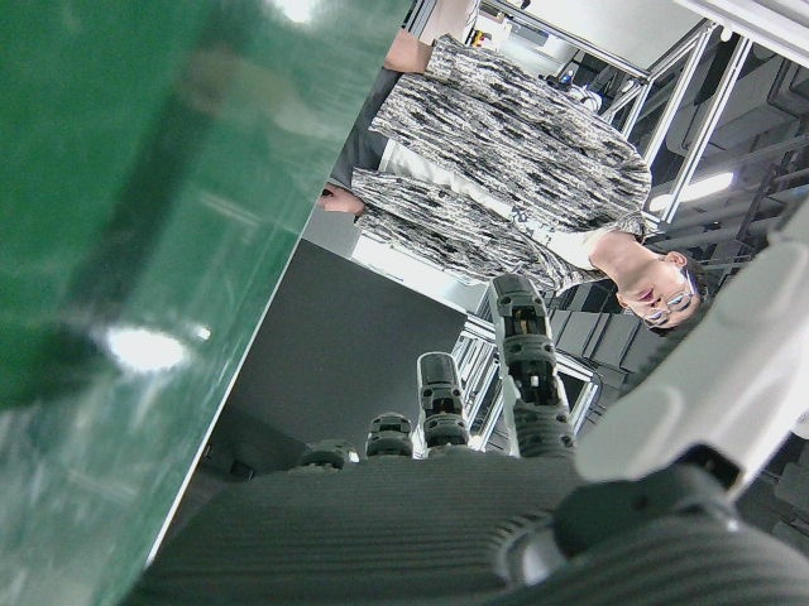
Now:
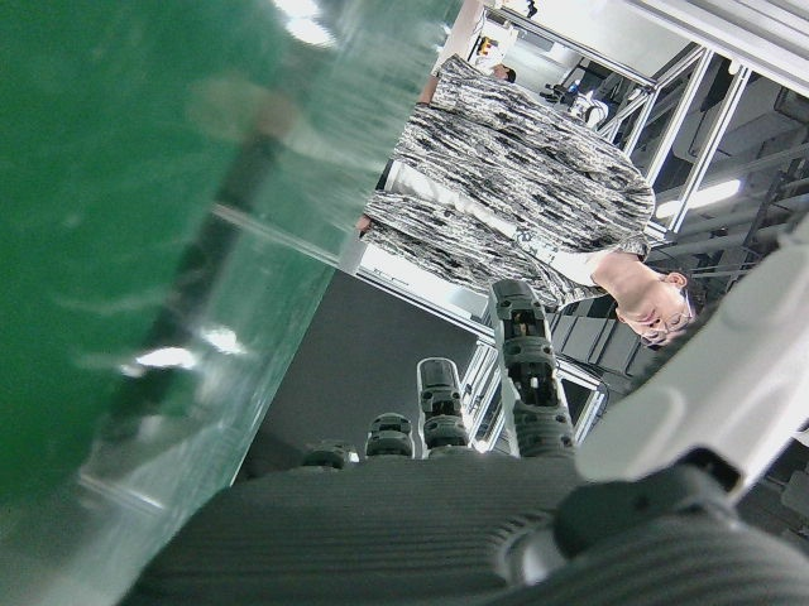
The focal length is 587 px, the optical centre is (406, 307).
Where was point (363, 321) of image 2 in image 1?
[357, 312]
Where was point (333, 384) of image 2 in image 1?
[326, 378]
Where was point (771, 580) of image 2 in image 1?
on the gripper
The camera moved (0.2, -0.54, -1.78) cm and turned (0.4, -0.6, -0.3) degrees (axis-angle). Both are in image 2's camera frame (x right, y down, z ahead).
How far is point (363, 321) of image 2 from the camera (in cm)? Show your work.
Match in image 1: (357, 312)
Lens distortion: small
With the camera's turn undone = (357, 312) rotated by (-0.4, 0.6, 0.3) degrees = (363, 316)
Shift in y = 316 - 321 = -5 px, too small to triangulate
Estimated depth ≈ 65.9 cm
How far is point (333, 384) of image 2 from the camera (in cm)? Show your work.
Match in image 1: (326, 378)
Lens distortion: small
With the camera's turn undone = (326, 378) rotated by (-0.4, 0.6, 0.3) degrees = (332, 382)
Shift in y = 382 - 384 = -2 px, too small to triangulate
Estimated depth ≈ 65.8 cm
